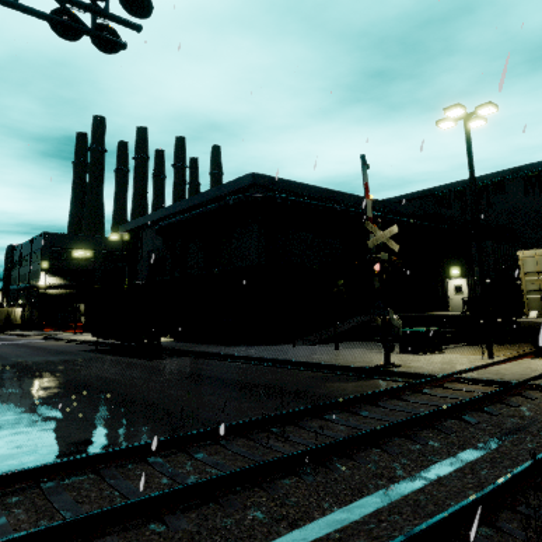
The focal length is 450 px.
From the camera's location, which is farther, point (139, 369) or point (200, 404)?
point (139, 369)

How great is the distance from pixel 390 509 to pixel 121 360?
2086 cm

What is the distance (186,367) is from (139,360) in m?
4.83

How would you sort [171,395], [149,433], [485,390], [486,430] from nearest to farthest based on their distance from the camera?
1. [486,430]
2. [149,433]
3. [485,390]
4. [171,395]

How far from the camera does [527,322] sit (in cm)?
1732

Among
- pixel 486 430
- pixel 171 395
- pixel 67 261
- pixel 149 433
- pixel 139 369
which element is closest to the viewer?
pixel 486 430

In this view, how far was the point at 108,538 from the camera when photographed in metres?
4.84

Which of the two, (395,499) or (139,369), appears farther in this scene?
(139,369)

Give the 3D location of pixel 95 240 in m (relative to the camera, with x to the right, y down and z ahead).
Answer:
(-28.81, -5.47, 76.15)

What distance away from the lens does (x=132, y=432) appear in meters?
9.68

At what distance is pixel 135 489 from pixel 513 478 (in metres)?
4.73

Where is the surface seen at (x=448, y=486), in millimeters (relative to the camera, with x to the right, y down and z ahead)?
(2320, 2757, 5960)

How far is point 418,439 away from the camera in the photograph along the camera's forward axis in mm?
7759

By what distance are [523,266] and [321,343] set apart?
1247cm

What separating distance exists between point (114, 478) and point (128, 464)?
623mm

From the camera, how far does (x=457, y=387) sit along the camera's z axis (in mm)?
12228

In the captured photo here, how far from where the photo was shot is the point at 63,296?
72.7 metres

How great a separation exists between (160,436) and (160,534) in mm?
4396

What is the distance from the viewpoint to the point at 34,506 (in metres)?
5.95

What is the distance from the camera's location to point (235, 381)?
15.7 metres

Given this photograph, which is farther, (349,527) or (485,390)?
(485,390)

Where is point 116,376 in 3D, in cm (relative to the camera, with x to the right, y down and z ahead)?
(-592, 398, 1831)

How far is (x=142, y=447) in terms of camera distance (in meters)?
7.45
